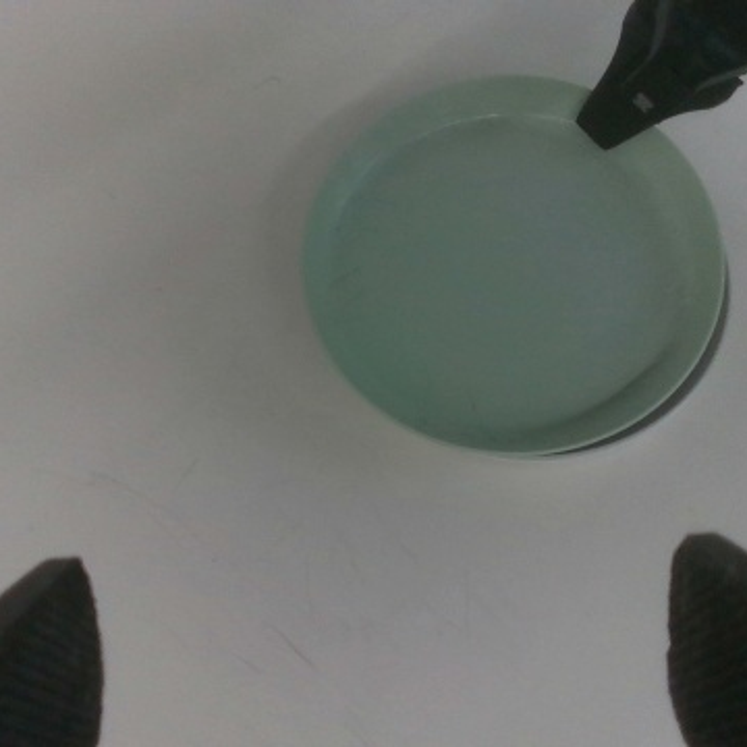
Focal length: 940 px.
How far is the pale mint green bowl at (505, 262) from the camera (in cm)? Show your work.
Physical size ~ 19.5 cm
Edges: (306, 238), (724, 290)
Size in the image = sqrt((724 - 306)**2 + (290 - 238)**2) = 421 px
Depth = focal length * physical size / size in the image = 940 * 19.5 / 421 = 43.5 cm
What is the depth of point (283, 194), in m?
0.492
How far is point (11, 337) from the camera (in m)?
0.461
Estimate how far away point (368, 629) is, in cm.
38.9
